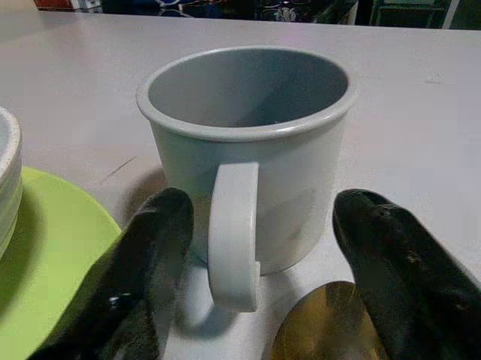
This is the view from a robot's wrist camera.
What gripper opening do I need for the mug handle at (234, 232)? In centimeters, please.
Approximately 1.2 cm.
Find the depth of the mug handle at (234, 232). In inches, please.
The depth is 3.2 in.
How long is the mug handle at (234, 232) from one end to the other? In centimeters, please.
It measures roughly 4.4 cm.
